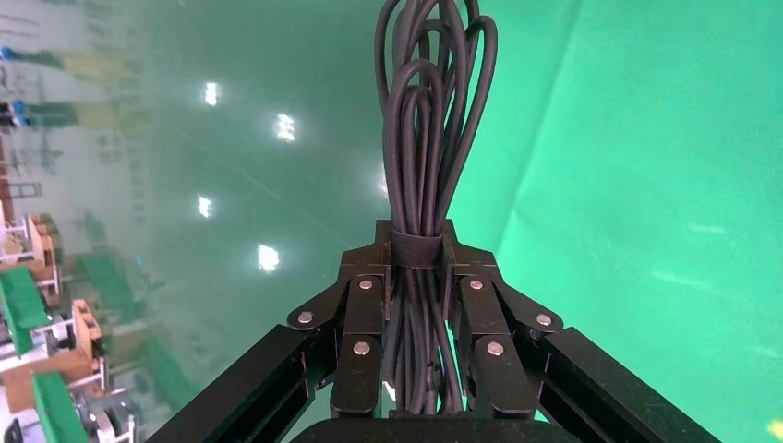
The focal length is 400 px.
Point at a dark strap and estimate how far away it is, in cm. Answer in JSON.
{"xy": [415, 249], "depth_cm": 14.8}
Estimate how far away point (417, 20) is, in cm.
13.3
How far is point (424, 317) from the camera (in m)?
0.148
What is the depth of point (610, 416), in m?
0.083
